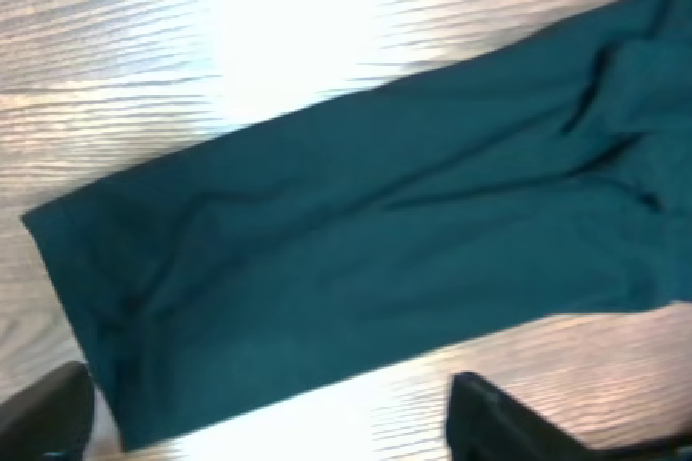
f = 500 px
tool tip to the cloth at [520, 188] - 366 millimetres
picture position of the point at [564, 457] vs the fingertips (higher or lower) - lower
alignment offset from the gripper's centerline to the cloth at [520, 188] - right by 197 millimetres / down by 85 millimetres
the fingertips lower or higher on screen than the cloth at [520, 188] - lower
